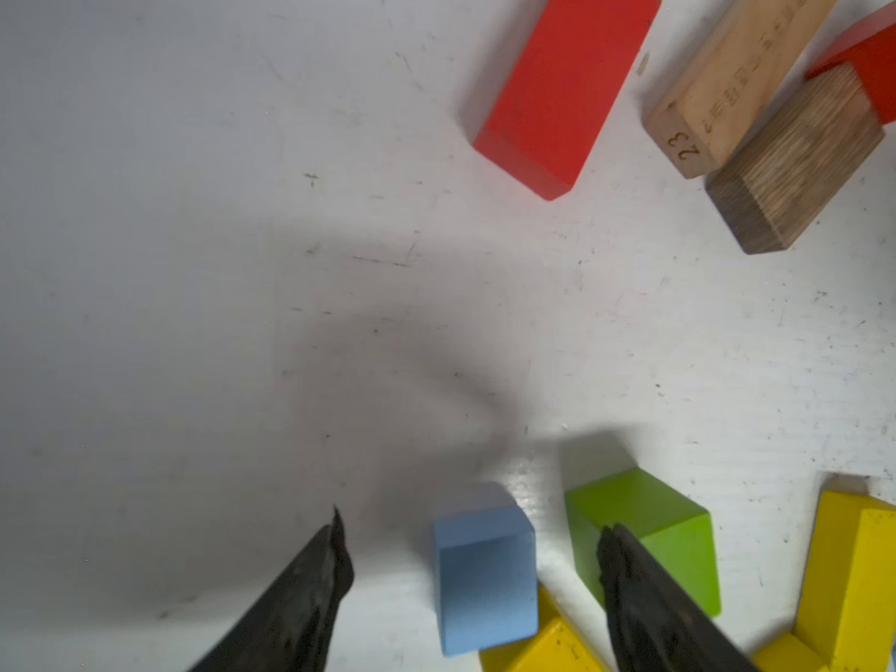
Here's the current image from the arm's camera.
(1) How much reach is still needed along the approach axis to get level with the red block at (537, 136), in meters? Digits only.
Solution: 0.051
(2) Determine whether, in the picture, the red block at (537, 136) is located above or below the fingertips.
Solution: above
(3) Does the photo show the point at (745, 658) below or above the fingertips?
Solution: below
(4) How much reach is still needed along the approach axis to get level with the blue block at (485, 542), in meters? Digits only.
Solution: 0.007
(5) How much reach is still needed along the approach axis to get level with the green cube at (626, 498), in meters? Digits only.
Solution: 0.020
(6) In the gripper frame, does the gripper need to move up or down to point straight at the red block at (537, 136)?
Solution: up
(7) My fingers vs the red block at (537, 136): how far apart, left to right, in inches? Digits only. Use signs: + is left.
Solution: -0.7
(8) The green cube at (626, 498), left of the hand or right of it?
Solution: right
